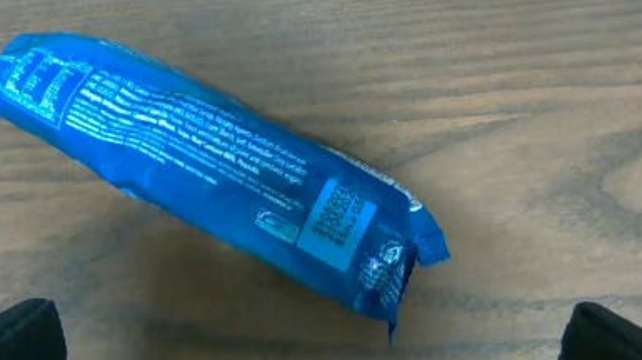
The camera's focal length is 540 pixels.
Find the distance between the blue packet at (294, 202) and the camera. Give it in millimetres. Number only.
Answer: 165
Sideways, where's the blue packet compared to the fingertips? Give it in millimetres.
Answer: left: 3
